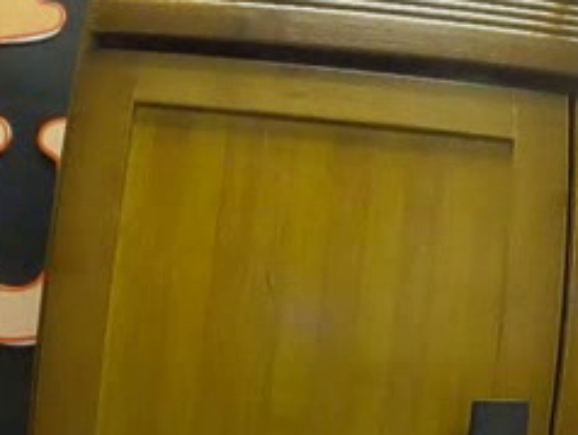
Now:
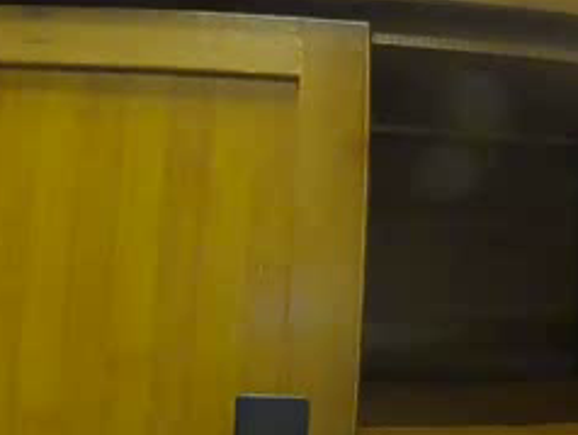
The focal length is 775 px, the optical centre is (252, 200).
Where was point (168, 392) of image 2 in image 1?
[400, 399]
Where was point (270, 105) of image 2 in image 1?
[490, 162]
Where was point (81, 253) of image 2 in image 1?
[332, 282]
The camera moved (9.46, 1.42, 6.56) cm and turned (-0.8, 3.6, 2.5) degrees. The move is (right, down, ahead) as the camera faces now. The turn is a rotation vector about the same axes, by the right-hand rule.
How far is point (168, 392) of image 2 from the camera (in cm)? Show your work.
In image 1: (400, 399)
Lens distortion: too large to triangulate
Depth by eye ≈ 33.2 cm
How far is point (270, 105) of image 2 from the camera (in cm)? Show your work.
In image 1: (490, 162)
Lens distortion: too large to triangulate
Depth by eye ≈ 34.9 cm
